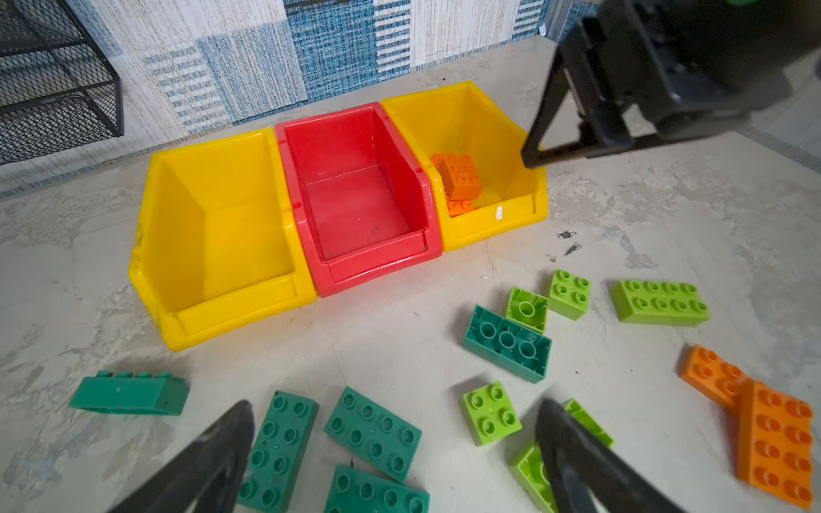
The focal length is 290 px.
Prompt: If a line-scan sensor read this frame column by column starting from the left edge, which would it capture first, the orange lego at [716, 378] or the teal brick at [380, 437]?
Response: The teal brick

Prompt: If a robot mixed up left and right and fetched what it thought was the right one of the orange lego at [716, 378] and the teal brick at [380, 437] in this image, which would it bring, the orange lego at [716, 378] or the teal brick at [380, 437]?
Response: The teal brick

